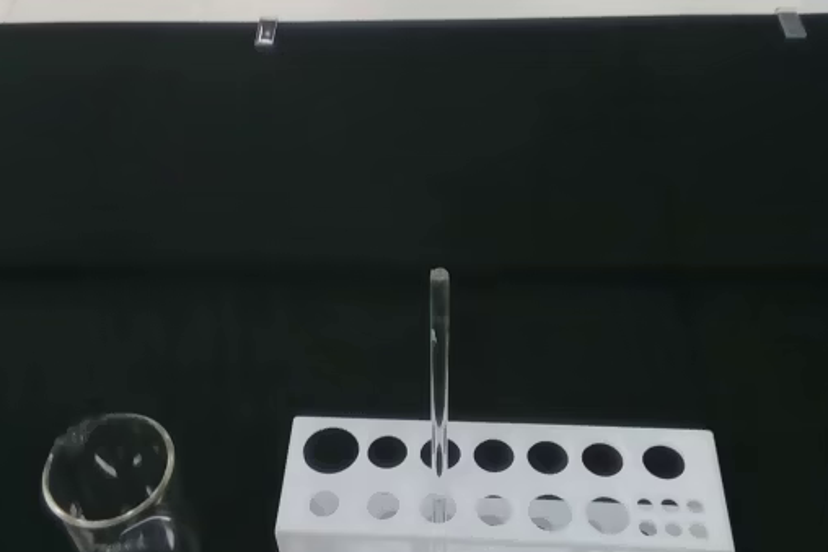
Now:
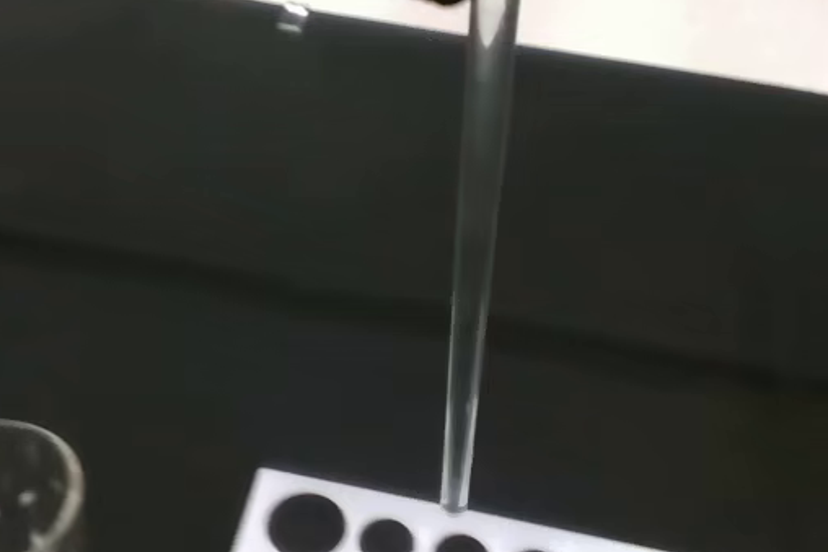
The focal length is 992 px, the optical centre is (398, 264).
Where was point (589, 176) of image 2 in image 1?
[528, 131]
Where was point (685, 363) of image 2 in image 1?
[615, 277]
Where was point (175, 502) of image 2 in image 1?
[240, 449]
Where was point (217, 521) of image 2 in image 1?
[273, 458]
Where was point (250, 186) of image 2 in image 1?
[253, 192]
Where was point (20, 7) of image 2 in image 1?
[37, 68]
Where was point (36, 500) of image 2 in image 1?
[143, 462]
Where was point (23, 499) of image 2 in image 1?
[135, 462]
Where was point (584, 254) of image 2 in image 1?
[529, 200]
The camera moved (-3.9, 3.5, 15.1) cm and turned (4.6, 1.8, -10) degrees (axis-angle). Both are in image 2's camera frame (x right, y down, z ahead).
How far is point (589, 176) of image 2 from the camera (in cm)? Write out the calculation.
In image 1: (528, 131)
Lens distortion: small
Corrected for the turn = (528, 131) rotated by (-4.6, -1.8, 10) degrees = (510, 233)
Shift in x = 510 - 589 = -79 px
Pixels from centre = 510 - 398 = 112 px
Depth = (focal length · move right - pixels from centre · move ahead) / shift = (992 · (-3.9) - 112 · 15.1) / (-79) = (-3868.8 - 1691.2) / (-79) = -5560 / (-79) = 70.4 cm
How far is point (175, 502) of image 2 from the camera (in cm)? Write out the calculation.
In image 1: (240, 449)
Lens distortion: small
Corrected for the turn = (240, 449) rotated by (-4.6, -1.8, 10) degrees = (167, 500)
Shift in x = 167 - 175 = -8 px, too small to triangulate
Depth by eye ≈ 47.2 cm
